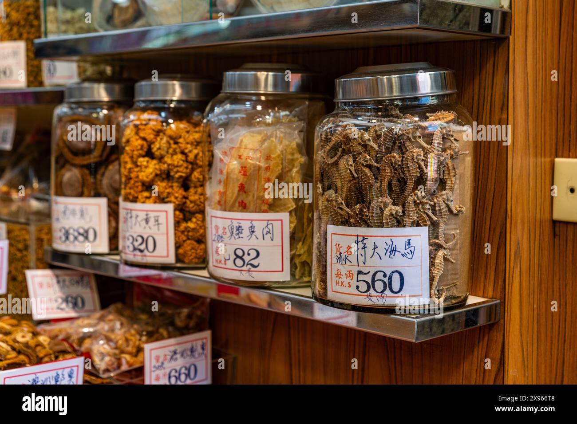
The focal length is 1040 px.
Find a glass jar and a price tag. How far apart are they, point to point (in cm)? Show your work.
Glass jar: at (393, 192), depth ~ 114.7 cm
Price tag: at (377, 265), depth ~ 115.0 cm
Offset in the image plane ~ 8.3 cm
Depth offset = 115.0 - 114.7 = 0.3 cm
Straight-line distance = sqrt(offset in the image plane**2 + depth offset**2) = sqrt(8.3**2 + 0.3**2) = 8.3 cm
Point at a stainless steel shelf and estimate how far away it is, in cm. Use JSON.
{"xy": [294, 296], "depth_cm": 126.8}
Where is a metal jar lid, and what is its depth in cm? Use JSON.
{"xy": [394, 82], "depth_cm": 116.8}
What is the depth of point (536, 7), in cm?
125.6
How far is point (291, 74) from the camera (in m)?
1.328
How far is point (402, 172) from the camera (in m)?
1.144
